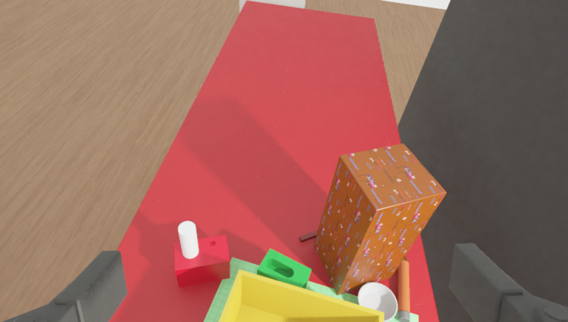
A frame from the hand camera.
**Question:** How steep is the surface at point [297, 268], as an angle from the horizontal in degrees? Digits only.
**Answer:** 1

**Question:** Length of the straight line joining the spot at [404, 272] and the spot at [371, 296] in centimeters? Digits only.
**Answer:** 7

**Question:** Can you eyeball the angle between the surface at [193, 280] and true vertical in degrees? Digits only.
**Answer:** 0

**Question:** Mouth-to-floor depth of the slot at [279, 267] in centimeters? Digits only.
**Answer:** 2

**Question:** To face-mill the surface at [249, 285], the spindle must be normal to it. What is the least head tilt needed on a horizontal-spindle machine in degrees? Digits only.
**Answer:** 0

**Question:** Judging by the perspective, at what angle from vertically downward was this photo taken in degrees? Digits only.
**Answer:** 46

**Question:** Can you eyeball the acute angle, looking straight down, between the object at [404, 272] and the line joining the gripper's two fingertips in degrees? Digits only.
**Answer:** 76

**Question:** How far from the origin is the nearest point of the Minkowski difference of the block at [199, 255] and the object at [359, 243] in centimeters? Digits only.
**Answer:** 15

